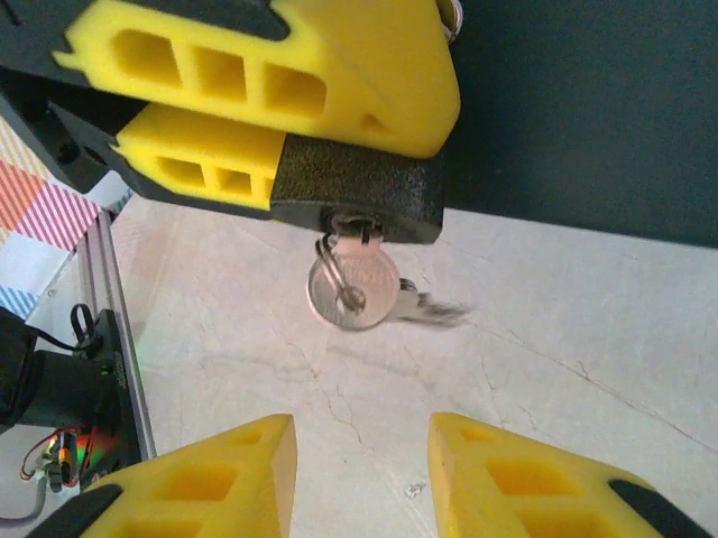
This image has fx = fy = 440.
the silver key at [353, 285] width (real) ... 1.8 centimeters
